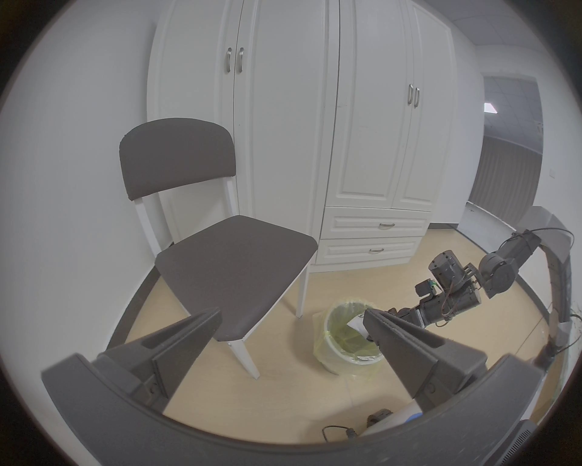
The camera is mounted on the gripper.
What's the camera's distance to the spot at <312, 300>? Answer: 78.6 cm
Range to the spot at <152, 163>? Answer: 31.1 cm
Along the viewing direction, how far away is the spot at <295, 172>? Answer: 64.0 cm
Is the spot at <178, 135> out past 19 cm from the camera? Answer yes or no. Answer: Yes
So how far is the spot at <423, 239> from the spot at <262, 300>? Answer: 188.0 cm
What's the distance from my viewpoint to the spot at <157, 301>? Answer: 67.0 cm
